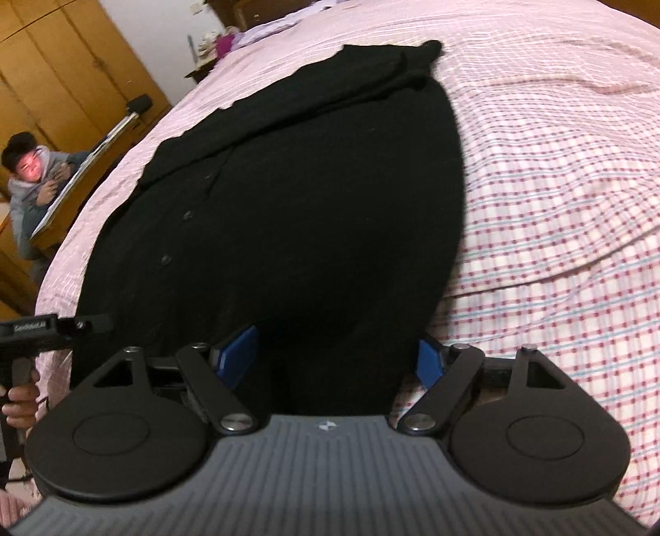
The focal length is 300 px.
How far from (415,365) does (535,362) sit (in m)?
0.049

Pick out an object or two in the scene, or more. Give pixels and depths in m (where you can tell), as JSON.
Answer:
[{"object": "cardigan", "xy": [309, 185]}, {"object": "seated person", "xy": [28, 177]}, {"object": "bed", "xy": [557, 185], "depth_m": 0.145}, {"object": "wooden wardrobe", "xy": [62, 61]}]

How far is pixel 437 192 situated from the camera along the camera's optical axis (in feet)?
0.572

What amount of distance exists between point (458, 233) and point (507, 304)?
0.046 m

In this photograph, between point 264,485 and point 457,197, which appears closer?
point 264,485

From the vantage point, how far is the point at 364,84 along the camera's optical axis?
29.4cm

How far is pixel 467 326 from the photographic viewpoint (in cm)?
13.6

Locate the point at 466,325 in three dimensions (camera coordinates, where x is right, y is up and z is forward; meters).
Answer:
(0.065, -0.032, 0.137)

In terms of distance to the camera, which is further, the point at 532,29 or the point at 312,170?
the point at 532,29

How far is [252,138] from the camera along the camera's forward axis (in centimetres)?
33.0

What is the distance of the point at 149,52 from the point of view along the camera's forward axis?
1.998 m

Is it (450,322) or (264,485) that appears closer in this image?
(264,485)

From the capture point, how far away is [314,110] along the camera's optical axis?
0.994 feet

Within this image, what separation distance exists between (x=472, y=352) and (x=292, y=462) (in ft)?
0.217

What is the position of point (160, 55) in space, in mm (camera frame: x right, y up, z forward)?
(-1542, 1846, 2023)

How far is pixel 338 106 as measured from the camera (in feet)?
0.956

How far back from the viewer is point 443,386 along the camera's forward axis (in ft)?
0.232

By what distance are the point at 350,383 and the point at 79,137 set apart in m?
2.588
